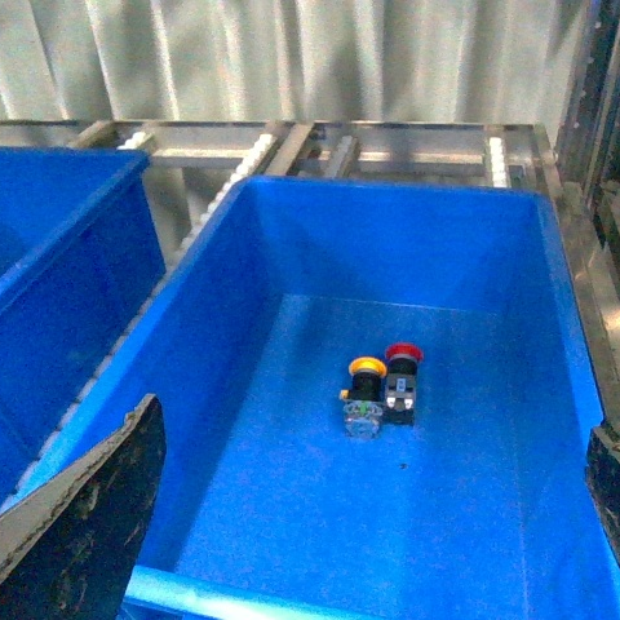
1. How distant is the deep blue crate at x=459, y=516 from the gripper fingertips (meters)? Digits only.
0.390
